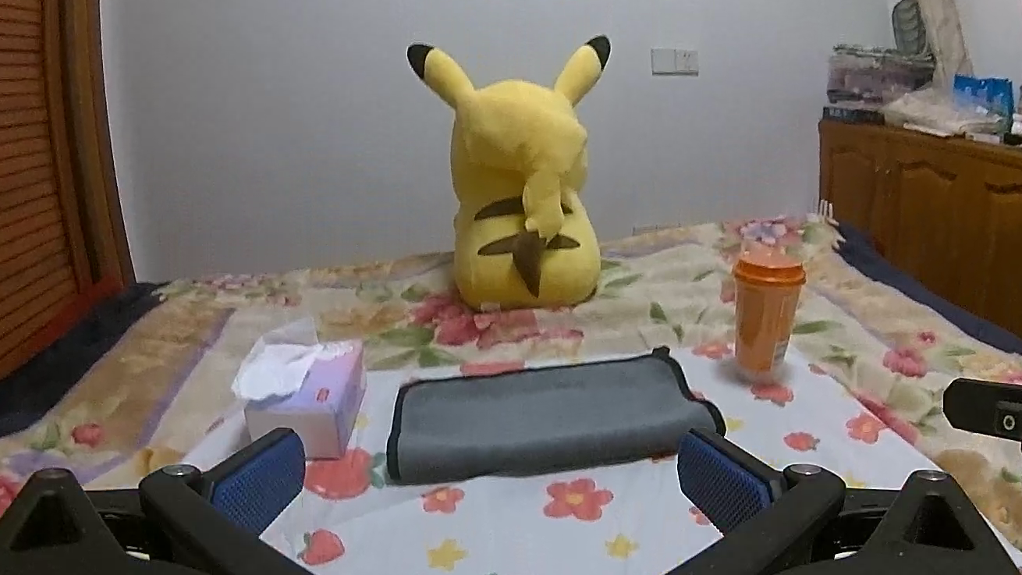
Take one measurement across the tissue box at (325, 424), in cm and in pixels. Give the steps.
Physical span ~ 7.3 cm
Edges: (302, 385), (343, 453)
Span in pixels = sqrt((343 - 302)**2 + (453 - 385)**2) = 79 px
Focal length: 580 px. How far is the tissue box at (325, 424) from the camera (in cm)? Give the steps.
Distance = focal length * physical span / span in pixels = 580 * 7.3 / 79 = 53.6 cm
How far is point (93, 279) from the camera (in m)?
0.869
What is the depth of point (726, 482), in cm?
11.4
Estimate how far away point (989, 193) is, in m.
1.063
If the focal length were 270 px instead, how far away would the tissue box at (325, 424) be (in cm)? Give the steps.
Distance = focal length * physical span / span in pixels = 270 * 7.3 / 79 = 24.9 cm
